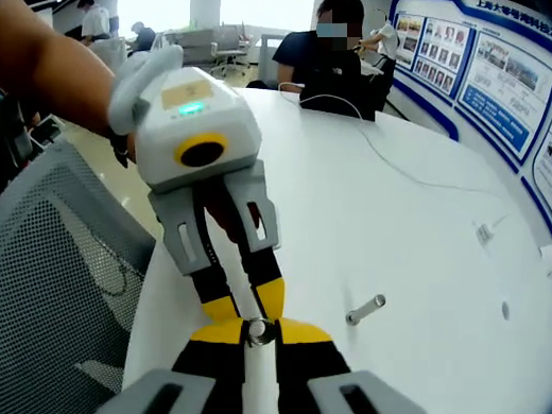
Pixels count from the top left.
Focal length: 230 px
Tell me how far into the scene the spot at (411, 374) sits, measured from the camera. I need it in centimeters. roughly 16.4 centimeters
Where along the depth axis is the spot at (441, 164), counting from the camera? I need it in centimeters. roughly 50.6 centimeters
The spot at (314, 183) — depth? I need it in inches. roughly 13.8 inches
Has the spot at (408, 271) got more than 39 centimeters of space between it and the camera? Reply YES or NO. NO
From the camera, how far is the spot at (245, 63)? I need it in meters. roughly 3.644 meters
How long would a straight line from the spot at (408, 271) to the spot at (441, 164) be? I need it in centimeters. roughly 43.7 centimeters
